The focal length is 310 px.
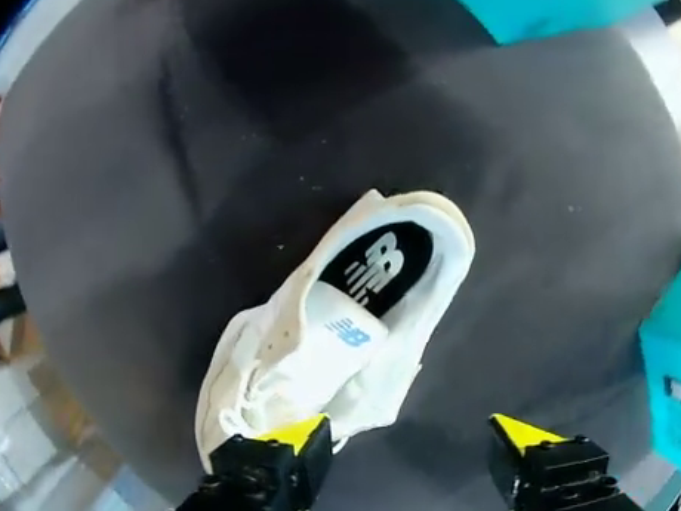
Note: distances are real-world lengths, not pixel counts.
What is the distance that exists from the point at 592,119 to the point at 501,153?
0.164m

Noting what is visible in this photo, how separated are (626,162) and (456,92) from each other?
0.256m

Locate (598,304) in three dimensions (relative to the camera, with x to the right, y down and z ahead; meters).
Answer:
(0.299, 0.048, 0.270)

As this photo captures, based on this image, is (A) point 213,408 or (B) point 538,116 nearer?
(A) point 213,408

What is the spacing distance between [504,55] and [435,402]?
14.95 inches

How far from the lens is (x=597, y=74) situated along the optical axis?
0.859ft

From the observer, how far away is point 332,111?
257mm

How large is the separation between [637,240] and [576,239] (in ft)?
0.422

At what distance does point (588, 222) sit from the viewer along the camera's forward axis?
267 mm

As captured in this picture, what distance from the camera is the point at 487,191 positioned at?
0.263m

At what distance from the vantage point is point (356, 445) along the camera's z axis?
0.265m

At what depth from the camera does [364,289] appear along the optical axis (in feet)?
0.732

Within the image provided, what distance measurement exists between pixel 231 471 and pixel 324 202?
0.714 ft

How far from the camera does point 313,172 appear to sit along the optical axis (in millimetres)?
258

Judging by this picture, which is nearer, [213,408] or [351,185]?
[213,408]

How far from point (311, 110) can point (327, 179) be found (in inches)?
2.67

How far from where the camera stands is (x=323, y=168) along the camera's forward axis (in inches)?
10.18

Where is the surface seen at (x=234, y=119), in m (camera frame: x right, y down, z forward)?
(-0.101, -0.125, 0.255)

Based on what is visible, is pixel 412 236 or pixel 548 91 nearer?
pixel 412 236

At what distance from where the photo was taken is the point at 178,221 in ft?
0.840

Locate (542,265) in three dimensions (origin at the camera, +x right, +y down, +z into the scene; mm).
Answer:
(201, 5, 266)
